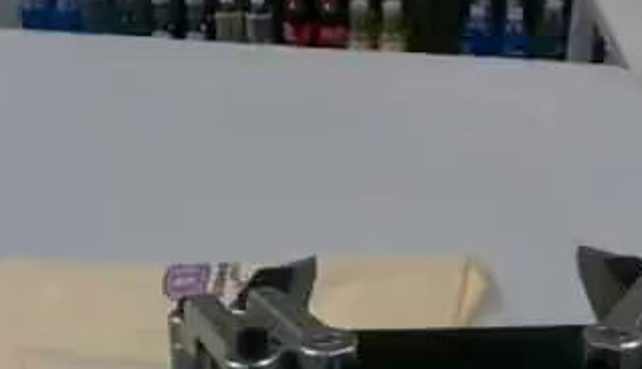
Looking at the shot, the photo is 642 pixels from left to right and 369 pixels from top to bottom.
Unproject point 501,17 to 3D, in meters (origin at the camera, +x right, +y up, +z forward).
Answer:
(0.393, 0.364, 1.398)

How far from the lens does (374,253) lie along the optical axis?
1.364ft

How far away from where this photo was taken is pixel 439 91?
0.593 metres

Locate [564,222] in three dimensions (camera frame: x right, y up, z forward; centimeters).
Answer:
(16.2, -2.6, 43.0)

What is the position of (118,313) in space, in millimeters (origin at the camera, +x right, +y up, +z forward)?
(-106, -68, 388)

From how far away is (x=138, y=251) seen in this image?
431 mm

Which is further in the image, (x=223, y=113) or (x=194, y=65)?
(x=194, y=65)

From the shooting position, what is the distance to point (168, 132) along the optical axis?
1.805 ft

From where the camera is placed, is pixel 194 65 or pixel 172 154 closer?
pixel 172 154

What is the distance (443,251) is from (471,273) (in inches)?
0.99

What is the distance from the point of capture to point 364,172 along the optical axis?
49.1 cm

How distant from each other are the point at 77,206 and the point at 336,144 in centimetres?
18.2

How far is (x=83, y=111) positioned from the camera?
0.581 meters

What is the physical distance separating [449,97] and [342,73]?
107 millimetres

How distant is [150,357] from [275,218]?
123 mm

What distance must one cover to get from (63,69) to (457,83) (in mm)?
361

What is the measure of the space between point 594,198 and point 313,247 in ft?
0.650

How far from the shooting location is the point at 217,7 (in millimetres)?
1494

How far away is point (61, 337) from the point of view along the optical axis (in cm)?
37.8

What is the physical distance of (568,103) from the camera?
22.35 inches

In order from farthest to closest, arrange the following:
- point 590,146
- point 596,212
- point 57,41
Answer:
point 57,41, point 590,146, point 596,212

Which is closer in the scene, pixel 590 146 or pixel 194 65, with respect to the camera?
pixel 590 146

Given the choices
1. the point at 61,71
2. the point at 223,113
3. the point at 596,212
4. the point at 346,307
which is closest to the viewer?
the point at 346,307
